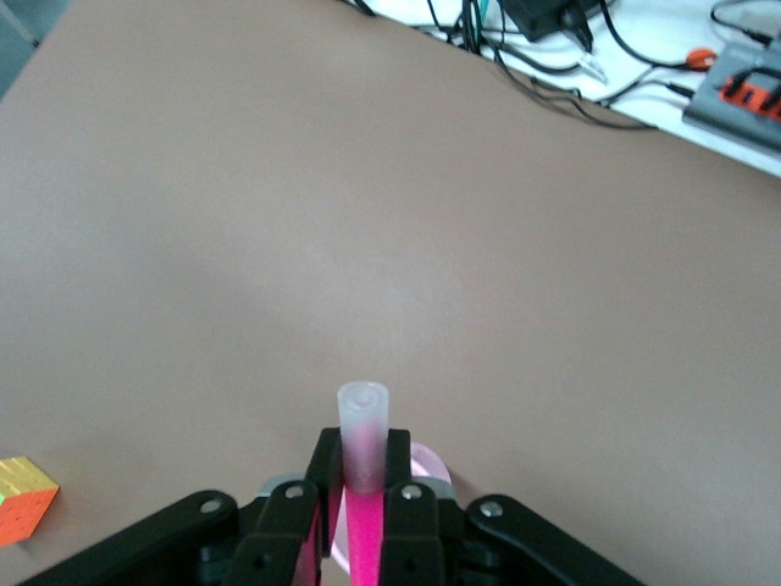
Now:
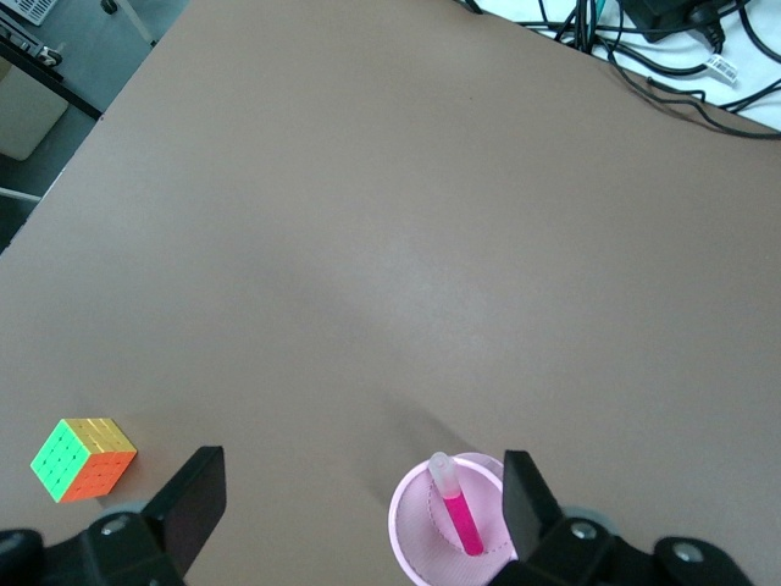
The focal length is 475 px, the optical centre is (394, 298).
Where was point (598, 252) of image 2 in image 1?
[500, 241]
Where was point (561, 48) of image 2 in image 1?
[453, 49]
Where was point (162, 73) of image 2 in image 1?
[47, 84]
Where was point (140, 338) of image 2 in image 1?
[51, 368]
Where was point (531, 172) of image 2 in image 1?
[433, 170]
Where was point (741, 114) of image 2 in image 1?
[612, 107]
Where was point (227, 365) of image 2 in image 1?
[150, 386]
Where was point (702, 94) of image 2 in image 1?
[577, 91]
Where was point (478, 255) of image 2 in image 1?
[391, 253]
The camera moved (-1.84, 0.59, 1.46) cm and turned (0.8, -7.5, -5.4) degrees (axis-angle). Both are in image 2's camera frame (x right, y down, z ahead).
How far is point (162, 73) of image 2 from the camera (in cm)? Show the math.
In image 1: (47, 84)
Lens distortion: small
Without the rotation = (47, 84) rotated by (-0.8, 7.5, 5.4) degrees = (155, 82)
Shift in y = 82 - 73 = 9 px, too small to triangulate
Depth ~ 65.0 cm
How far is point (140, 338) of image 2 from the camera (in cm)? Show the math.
In image 1: (51, 368)
Lens distortion: small
Without the rotation = (51, 368) rotated by (-0.8, 7.5, 5.4) degrees = (133, 342)
Shift in x = 133 - 140 = -7 px, too small to triangulate
Depth ~ 55.8 cm
